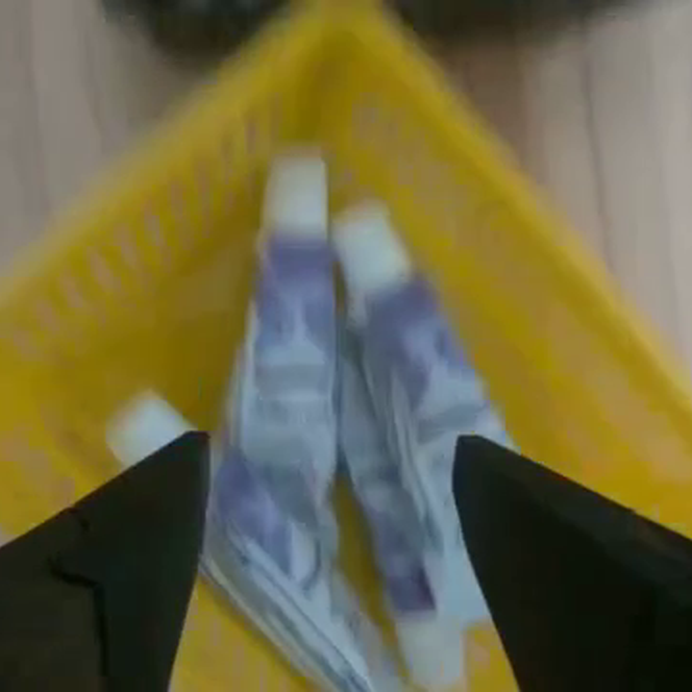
Which side edge of the image is the tube cap at (296, 185) not nearer to than the white cap at (147, 425), right or left?
Answer: left
Splitting the image with a vertical line between the white cap at (147, 425) and the tube cap at (296, 185), is the tube cap at (296, 185) in the right or left part?
Answer: right
If you swept your eyes up from the bottom edge of the picture, which of the white cap at (147, 425) or the tube cap at (296, 185) would you come to first?
Answer: the white cap
If the picture were flipped upside down, would the white cap at (147, 425) be above the tube cap at (296, 185)?
Answer: yes
